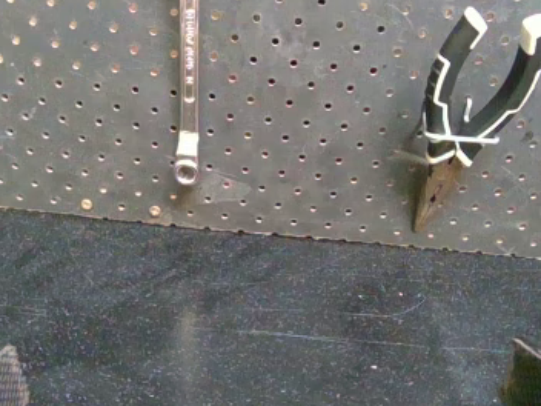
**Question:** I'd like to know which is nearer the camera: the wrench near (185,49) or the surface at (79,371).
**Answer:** The surface at (79,371).

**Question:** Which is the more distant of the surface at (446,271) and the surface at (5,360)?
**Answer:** The surface at (446,271).

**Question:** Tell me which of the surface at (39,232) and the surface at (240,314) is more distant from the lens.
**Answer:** The surface at (39,232).

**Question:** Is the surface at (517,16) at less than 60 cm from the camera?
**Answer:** Yep.

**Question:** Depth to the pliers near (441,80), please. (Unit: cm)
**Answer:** 28.6 cm.

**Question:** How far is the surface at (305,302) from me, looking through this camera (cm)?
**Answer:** 32.7 cm.

